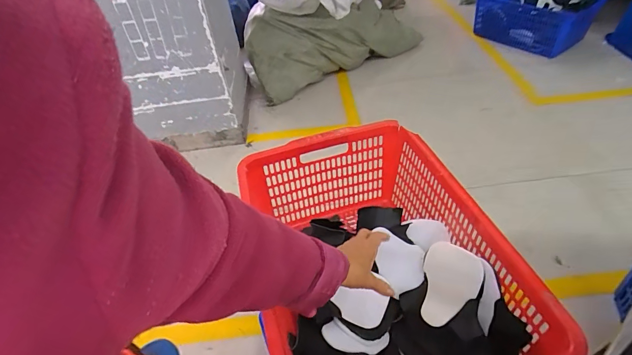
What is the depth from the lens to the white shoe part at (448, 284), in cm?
62.0
